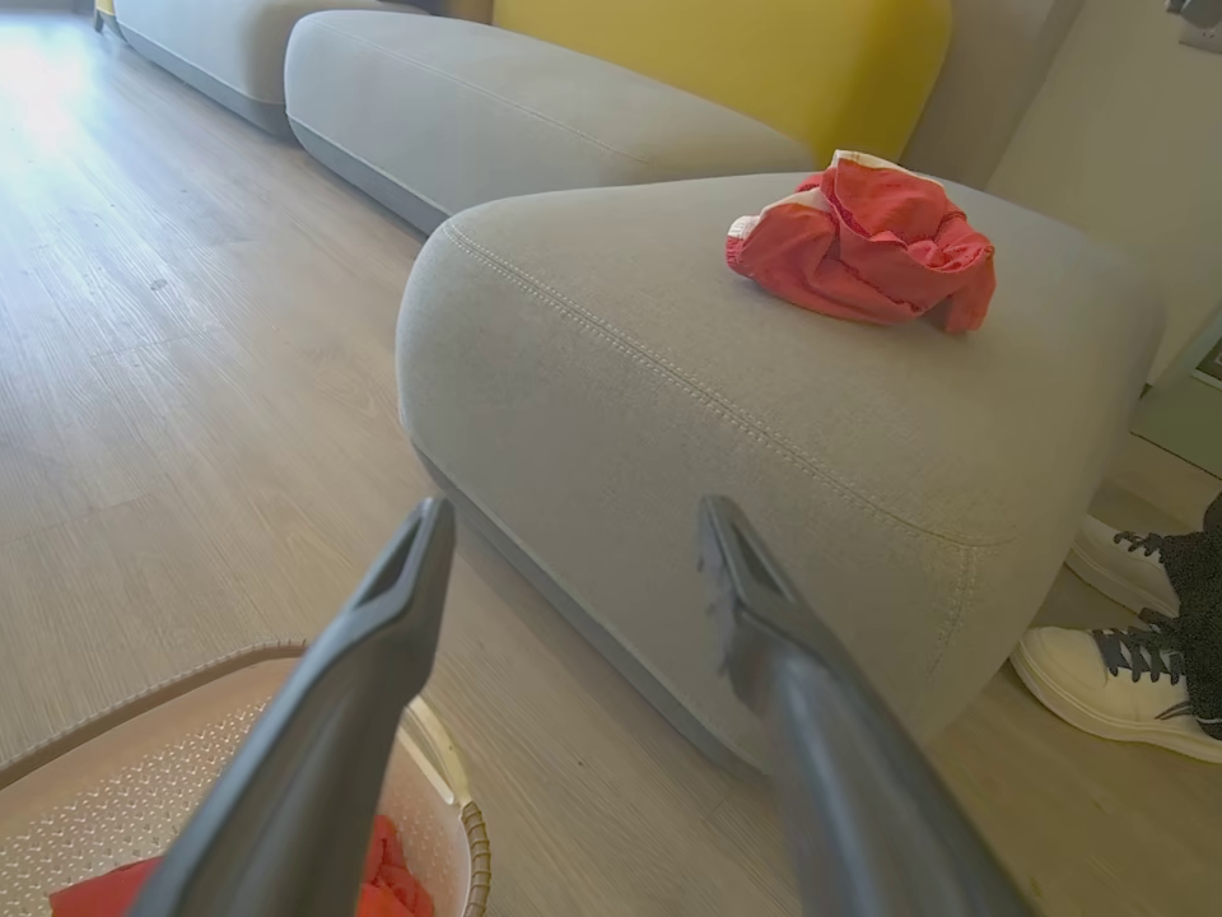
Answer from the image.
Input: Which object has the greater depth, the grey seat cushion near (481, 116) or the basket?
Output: the grey seat cushion
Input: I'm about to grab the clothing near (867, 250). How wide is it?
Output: 17.7 cm
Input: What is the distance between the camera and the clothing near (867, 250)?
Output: 43.0 cm
